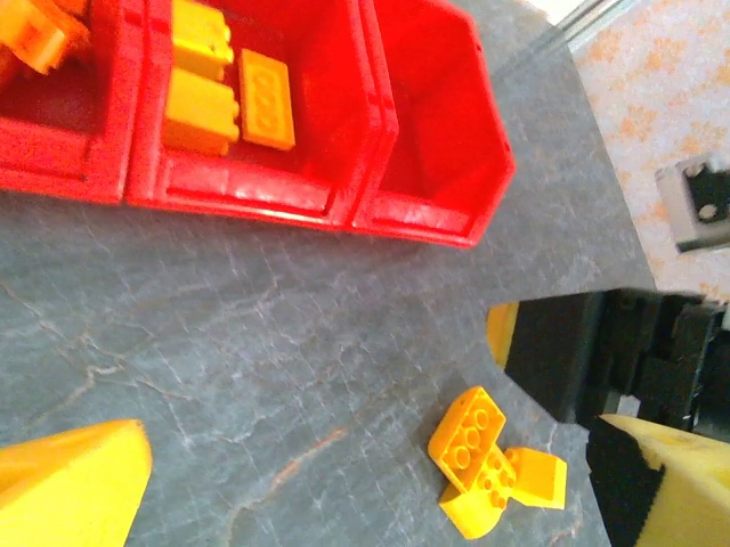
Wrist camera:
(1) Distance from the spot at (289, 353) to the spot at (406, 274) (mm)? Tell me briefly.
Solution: Somewhere around 116mm.
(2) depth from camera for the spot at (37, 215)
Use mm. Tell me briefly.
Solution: Depth: 206mm.
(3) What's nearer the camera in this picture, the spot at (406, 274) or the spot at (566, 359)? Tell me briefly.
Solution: The spot at (566, 359), by the look of it.
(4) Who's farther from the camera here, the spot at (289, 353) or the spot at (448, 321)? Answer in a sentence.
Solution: The more distant is the spot at (448, 321).
